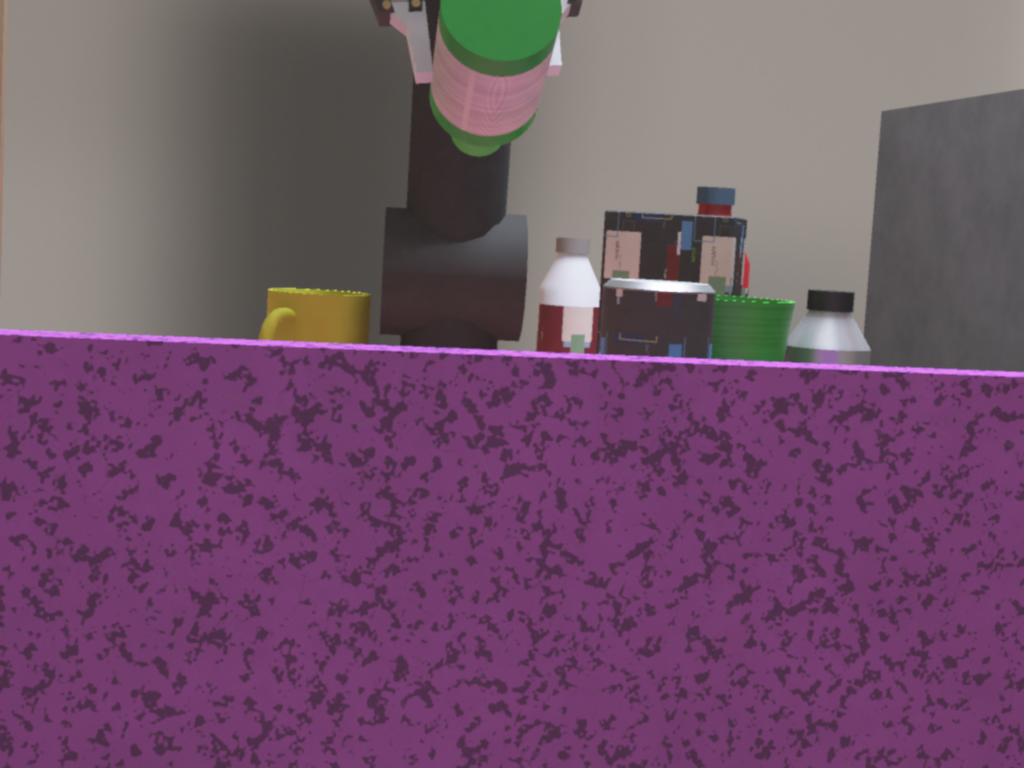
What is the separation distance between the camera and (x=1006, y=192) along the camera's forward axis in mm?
1553

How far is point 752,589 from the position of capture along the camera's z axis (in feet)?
1.685

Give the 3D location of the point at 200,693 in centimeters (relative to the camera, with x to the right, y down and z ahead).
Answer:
(-9.9, 9.8, 48.1)

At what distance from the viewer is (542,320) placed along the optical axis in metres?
1.322

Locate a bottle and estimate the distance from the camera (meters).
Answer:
(491, 68), 0.717 meters

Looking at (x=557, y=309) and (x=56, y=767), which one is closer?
(x=56, y=767)

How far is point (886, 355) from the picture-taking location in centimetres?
181.2

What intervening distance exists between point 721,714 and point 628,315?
1.264ft

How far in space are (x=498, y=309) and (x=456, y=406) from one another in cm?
60.3

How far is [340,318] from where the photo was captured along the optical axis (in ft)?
3.671

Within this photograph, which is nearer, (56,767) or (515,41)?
(56,767)

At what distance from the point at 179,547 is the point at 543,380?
0.416 ft

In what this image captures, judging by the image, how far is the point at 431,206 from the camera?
3.542 ft

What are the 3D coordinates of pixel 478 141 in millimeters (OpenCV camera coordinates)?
(-17, -126, 789)

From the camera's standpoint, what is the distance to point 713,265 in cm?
107.1

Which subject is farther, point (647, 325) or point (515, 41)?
point (647, 325)

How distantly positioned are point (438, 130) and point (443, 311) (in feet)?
0.420

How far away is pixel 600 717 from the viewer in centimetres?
50.8
